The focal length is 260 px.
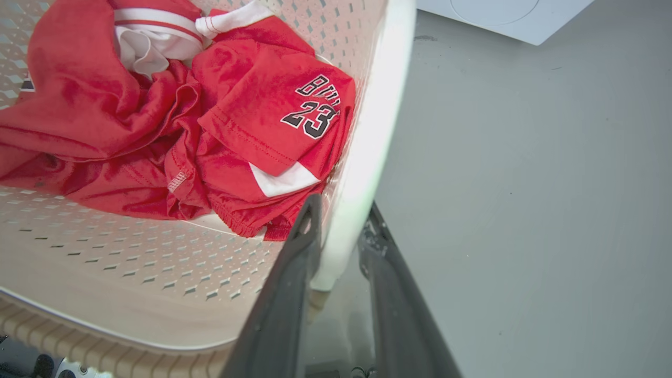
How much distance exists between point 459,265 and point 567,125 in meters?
0.32

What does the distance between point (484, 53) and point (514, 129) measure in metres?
0.15

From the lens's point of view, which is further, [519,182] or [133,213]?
[519,182]

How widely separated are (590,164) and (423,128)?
0.30 metres

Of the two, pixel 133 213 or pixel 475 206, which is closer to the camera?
pixel 133 213

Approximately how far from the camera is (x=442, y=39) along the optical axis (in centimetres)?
45.5

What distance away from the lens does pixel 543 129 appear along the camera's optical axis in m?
0.44

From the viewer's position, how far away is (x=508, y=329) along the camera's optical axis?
1.221ft

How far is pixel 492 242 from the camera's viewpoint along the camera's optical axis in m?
0.40

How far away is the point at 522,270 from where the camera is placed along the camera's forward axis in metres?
0.39

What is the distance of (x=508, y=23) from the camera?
384 mm

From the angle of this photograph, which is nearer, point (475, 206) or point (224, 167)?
point (224, 167)

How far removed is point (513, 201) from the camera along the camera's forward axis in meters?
0.42

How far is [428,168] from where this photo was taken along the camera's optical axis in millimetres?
427

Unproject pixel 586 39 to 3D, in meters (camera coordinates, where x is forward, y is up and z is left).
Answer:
(0.457, 0.276, -0.479)

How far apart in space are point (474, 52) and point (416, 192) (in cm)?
27.7

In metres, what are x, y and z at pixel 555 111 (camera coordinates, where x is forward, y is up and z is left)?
(0.442, 0.131, -0.395)

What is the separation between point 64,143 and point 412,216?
0.41 metres

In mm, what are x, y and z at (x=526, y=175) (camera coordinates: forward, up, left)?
(428, 17, -328)

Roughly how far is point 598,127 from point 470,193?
0.28 m

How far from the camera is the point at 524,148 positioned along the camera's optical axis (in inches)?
17.11
